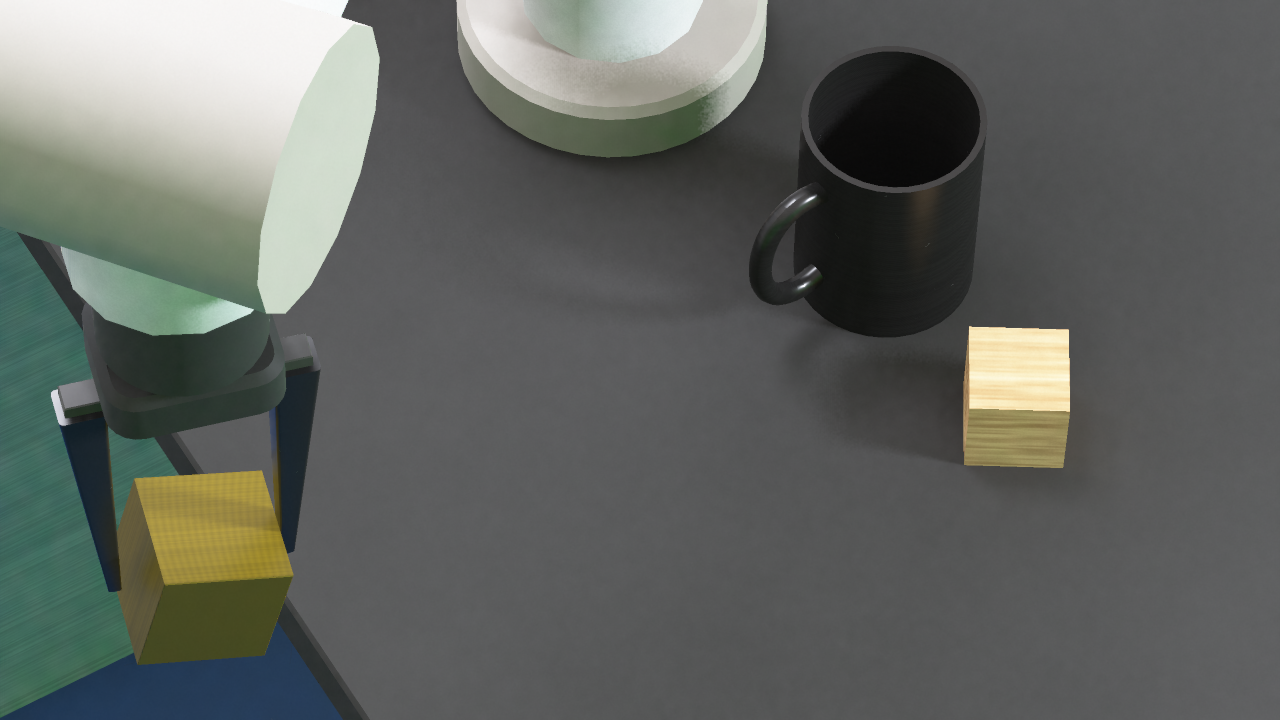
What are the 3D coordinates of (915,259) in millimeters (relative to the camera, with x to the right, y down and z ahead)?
(118, -43, 2435)

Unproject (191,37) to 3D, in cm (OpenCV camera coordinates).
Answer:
(-15.2, -10.9, 192.8)

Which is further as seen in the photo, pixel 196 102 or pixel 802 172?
pixel 802 172

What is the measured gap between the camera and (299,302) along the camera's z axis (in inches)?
97.91

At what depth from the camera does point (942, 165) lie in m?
2.487

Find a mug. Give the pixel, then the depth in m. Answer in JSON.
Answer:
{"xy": [866, 227], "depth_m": 2.417}

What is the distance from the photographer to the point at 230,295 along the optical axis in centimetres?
195.1

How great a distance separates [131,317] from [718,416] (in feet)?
1.646

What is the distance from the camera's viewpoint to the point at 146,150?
1.921 m

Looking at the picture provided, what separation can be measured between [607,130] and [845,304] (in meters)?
0.137

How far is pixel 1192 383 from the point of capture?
8.092 ft

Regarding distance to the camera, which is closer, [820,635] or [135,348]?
[135,348]

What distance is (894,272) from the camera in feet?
8.005

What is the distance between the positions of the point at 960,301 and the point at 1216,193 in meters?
0.131

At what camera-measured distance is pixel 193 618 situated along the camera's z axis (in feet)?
7.122

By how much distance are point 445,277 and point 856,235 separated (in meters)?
0.192

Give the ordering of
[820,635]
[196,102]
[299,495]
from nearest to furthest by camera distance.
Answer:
[196,102] → [299,495] → [820,635]

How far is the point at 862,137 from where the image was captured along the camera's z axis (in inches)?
97.82
